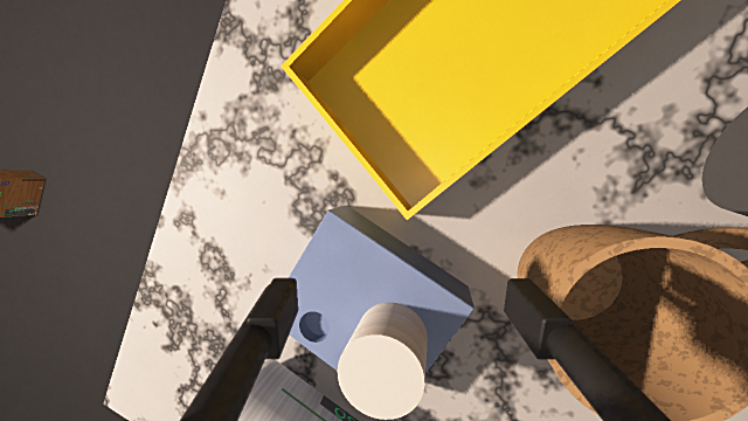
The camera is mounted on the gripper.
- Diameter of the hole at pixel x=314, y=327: 19 mm
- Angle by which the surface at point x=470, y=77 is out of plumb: 90°
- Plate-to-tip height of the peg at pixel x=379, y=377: 39 mm
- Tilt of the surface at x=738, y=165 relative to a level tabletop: 90°
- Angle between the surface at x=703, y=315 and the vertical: 2°
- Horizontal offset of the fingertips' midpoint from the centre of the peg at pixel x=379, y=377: 53 mm
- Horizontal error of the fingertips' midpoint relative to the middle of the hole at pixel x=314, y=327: 79 mm
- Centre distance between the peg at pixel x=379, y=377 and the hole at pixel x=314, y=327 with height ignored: 47 mm
